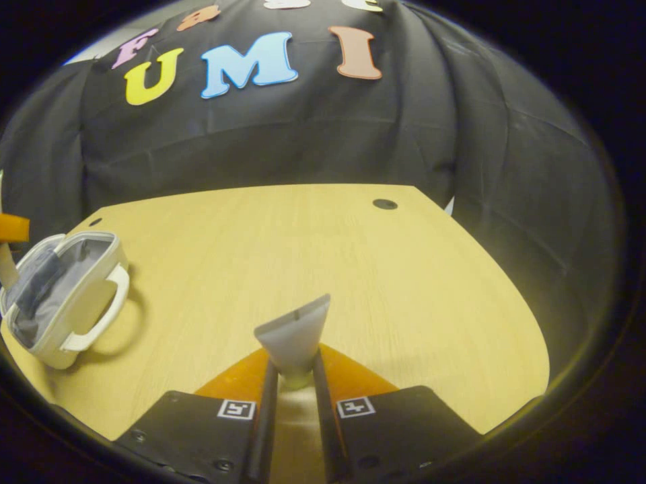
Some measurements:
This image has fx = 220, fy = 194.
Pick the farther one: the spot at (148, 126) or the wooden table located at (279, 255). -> spot at (148, 126)
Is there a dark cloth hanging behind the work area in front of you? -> Yes, a dark cloth hangs across the background.
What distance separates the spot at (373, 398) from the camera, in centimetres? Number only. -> 6.7
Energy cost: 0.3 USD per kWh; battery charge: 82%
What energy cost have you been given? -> 0.3 USD per kWh
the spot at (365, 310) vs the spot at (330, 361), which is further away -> spot at (365, 310)
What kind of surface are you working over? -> A light wooden tabletop
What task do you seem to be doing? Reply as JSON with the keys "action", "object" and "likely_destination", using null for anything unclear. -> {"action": "holding an object, perhaps to put it away", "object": "whitish squeeze tube", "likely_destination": "open white bag or case with a handle"}
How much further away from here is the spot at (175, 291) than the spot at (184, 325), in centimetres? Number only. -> 4.4
